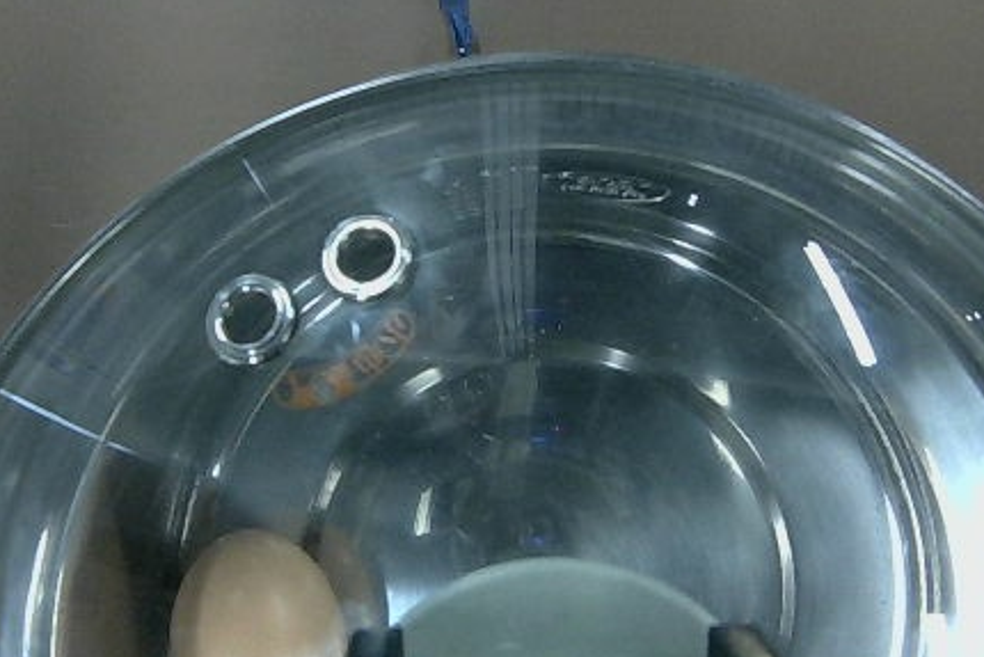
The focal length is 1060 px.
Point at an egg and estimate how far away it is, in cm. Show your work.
Pixel: (255, 612)
Opposite edges: (171, 653), (345, 628)
Size in pixels = √((345 − 171)² + (653 − 628)²) = 176 px
Real size ≈ 4.4 cm
Depth = focal length × real size / size in pixels = 1060 × 4.4 / 176 = 26.5 cm
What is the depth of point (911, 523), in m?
0.25
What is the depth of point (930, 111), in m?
0.33
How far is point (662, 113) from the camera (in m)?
0.21
